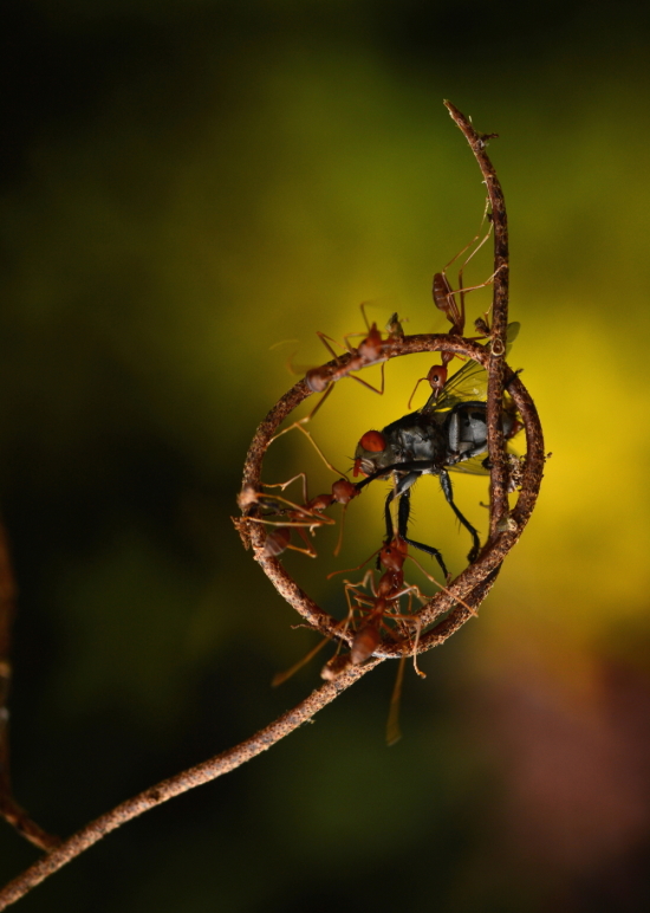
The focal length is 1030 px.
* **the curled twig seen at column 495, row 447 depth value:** 2 in
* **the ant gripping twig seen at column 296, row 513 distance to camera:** 2 in
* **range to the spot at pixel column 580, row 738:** 3 in
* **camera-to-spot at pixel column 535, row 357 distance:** 3 in
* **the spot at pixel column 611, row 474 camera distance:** 3 in
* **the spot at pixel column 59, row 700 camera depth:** 3 in
